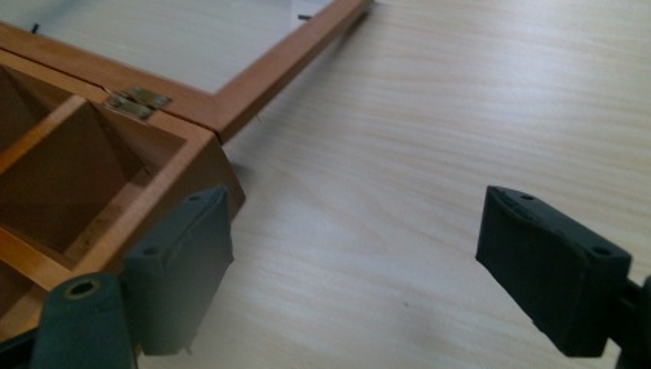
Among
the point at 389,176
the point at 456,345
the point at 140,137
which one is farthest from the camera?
the point at 389,176

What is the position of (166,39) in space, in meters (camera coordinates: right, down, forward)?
(-0.118, -0.109, 0.248)

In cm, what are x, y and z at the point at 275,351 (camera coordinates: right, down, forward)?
(-2.0, 6.7, 13.3)

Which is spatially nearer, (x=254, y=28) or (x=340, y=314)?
(x=340, y=314)

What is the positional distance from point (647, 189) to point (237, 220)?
20.2cm

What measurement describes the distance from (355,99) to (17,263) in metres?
0.173

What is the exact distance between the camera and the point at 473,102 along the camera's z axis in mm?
198

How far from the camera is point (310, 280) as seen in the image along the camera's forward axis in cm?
14.8

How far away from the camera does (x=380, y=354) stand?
0.131 meters

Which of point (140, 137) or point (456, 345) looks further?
point (140, 137)

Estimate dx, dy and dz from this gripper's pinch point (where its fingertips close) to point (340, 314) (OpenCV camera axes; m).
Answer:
(-0.002, 0.046, 0.027)

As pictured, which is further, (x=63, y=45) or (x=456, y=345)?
(x=63, y=45)

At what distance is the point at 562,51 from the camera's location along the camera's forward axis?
21.7cm

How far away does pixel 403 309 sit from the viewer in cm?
13.9

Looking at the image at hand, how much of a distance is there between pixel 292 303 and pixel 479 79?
17.4 centimetres

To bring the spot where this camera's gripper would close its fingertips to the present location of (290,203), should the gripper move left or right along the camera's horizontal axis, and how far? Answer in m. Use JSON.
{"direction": "left", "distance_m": 0.026}

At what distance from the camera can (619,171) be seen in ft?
0.552

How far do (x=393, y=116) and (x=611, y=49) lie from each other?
15.5cm

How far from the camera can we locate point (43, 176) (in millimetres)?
143

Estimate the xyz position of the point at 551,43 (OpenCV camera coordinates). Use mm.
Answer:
(153, -95, 221)

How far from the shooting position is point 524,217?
0.260 feet

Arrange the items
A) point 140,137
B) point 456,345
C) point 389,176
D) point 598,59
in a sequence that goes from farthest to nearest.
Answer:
1. point 598,59
2. point 389,176
3. point 140,137
4. point 456,345

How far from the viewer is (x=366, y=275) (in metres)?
0.147

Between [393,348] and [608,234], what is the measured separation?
0.369 ft

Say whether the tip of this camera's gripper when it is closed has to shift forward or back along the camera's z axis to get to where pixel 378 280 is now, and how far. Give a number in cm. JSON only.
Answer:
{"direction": "forward", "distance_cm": 3.4}

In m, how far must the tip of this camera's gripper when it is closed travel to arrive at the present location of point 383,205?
0.057

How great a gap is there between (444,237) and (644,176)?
10.9 centimetres
